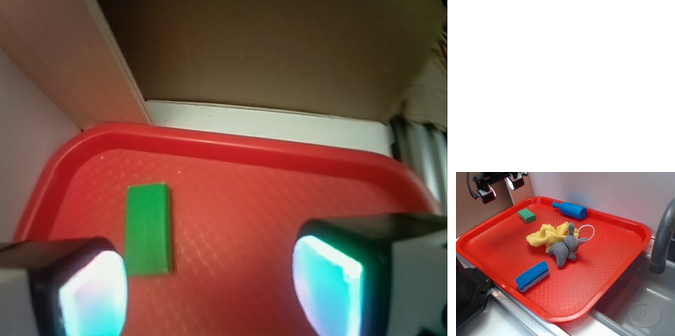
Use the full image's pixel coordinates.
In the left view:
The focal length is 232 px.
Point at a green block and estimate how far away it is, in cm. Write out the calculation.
Location: (148, 228)
Endpoints: (148, 184), (148, 275)
Size in the image = 275 - 184 = 91 px
Actual size ≈ 6.3 cm
Depth = focal length · actual size / size in the image = 232 · 6.3 / 91 = 16.1 cm
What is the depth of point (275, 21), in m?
0.145
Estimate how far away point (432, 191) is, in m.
0.164
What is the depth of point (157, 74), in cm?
19.5
